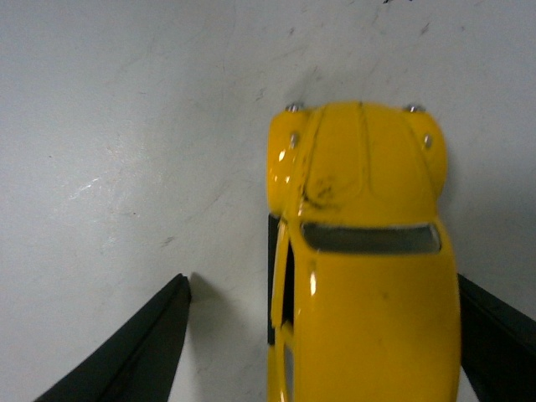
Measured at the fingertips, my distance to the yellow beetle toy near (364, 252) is 4cm.
